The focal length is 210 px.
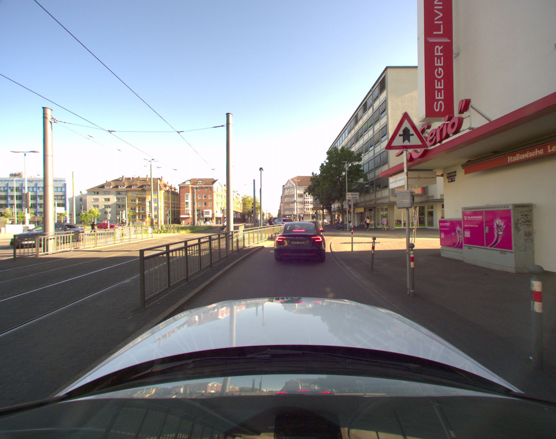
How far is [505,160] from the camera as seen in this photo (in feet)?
17.8

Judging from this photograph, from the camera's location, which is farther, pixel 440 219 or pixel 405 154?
pixel 440 219

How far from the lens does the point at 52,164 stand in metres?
9.43

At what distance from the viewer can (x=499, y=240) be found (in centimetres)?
550

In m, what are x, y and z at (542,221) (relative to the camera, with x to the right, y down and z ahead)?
(6.26, 0.08, 5.01)

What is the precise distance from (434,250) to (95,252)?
15.5 meters

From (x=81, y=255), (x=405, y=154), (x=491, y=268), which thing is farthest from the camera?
(x=81, y=255)

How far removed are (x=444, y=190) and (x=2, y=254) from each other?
65.6 feet

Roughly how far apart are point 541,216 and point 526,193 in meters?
0.65

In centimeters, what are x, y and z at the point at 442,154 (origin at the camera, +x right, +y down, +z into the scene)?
(482, -188, 624)

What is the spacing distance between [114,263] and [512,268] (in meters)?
11.6

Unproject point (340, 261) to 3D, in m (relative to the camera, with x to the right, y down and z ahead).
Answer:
(2.08, 1.51, 7.34)

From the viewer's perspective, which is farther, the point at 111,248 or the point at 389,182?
the point at 111,248

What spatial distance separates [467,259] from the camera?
21.1ft

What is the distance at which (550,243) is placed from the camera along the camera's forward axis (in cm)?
488

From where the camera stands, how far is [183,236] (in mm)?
18350

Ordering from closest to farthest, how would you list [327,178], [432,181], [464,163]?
[464,163]
[432,181]
[327,178]

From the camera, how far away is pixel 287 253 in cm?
703

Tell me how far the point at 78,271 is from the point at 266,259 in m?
5.66

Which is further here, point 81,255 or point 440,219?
point 81,255

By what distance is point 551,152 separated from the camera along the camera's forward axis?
4542 millimetres

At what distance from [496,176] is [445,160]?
138 centimetres

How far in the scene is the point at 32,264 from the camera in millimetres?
7237
